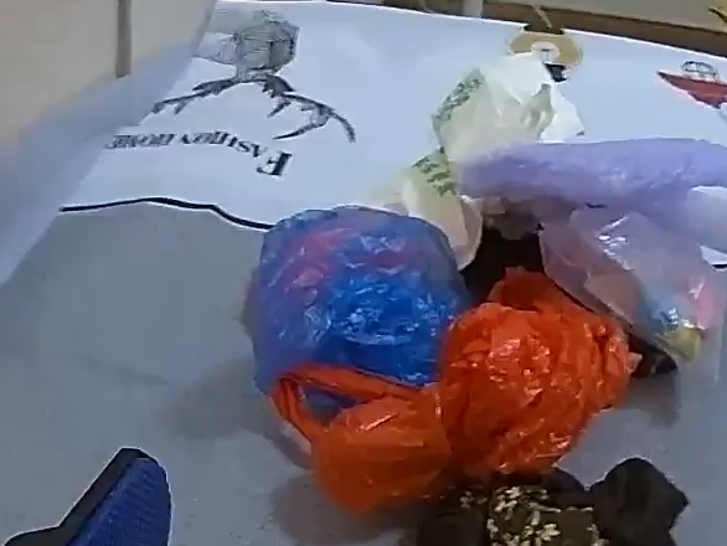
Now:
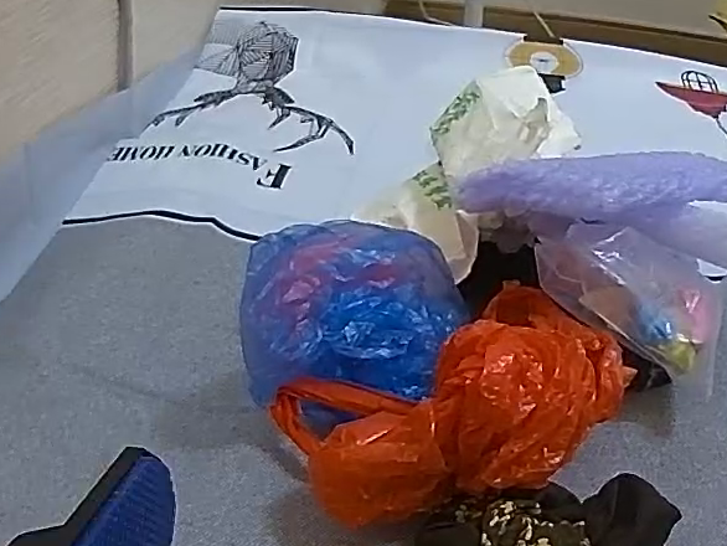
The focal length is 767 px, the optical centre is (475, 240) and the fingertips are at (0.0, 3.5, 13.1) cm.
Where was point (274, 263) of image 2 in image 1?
[286, 250]
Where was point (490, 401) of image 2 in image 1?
[496, 385]
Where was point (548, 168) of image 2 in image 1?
[554, 153]
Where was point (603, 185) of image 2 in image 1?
[609, 170]
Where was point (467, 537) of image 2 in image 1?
[472, 524]
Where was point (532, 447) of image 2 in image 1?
[539, 432]
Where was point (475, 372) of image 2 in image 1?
[481, 356]
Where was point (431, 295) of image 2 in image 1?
[436, 282]
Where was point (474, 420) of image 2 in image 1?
[480, 404]
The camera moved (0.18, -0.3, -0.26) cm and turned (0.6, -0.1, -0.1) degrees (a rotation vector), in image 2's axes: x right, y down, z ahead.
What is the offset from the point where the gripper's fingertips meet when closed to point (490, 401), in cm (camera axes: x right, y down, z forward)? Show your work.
Match in image 1: (496, 385)
Lens distortion: small
Corrected for the turn = (496, 385) rotated by (-0.6, 0.1, 0.1) degrees = (497, 393)
Parallax in y = 393 − 401 = -8 px, too small to triangulate
Depth by eye ≈ 22.0 cm
Right of the camera = (x − centre x) × depth / focal length = (490 − 475) × 22.0 / 767 = 0.4 cm
Down from the camera = (y − centre y) × depth / focal length = (401 − 240) × 22.0 / 767 = 4.6 cm
Offset = (right, down, depth) − fingertips = (0.4, 4.6, 22.0) − (0.0, 3.5, 13.1) = (0.4, 1.1, 8.9) cm
If I closed now, would that point be between the fingertips? no
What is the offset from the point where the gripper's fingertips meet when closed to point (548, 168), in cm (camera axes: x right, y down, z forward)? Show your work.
Match in image 1: (554, 153)
Lens distortion: small
Corrected for the turn = (554, 153) rotated by (-0.6, 0.1, 0.1) degrees = (555, 161)
Parallax in x = 555 − 548 = 7 px, too small to triangulate
Depth by eye ≈ 31.6 cm
Right of the camera = (x − centre x) × depth / focal length = (548 − 475) × 31.6 / 767 = 3.0 cm
Down from the camera = (y − centre y) × depth / focal length = (168 − 240) × 31.6 / 767 = -3.0 cm
Offset = (right, down, depth) − fingertips = (3.0, -3.0, 31.6) − (0.0, 3.5, 13.1) = (3.0, -6.5, 18.5) cm
If I closed now, would that point be between the fingertips? no
